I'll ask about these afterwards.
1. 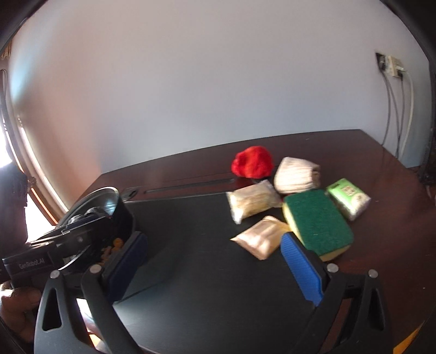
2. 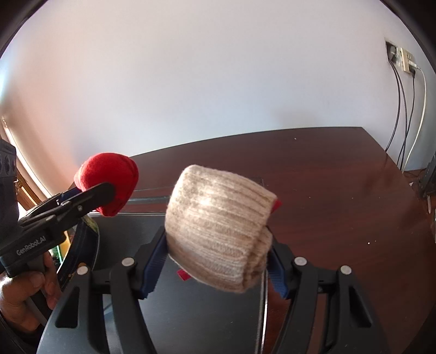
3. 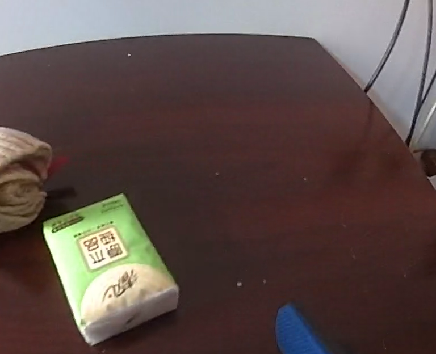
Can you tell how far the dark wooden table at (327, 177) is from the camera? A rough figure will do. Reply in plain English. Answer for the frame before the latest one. Roughly 10 inches from the viewpoint.
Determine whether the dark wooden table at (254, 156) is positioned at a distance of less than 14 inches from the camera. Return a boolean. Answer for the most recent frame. true
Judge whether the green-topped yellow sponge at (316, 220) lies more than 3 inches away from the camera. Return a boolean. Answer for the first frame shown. true
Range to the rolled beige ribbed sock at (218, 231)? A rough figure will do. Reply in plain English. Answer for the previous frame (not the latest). Roughly 3 inches from the viewpoint.
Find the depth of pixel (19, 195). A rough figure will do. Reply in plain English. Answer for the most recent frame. Somewhere near 7 inches.
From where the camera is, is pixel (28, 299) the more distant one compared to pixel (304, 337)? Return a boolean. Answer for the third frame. true
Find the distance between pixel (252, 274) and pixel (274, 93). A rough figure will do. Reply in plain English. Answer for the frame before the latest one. Best guess: 15 inches.
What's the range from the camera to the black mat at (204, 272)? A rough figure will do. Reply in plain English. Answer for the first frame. 7 inches, roughly.
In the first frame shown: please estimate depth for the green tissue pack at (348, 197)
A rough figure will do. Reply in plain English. 7 inches.
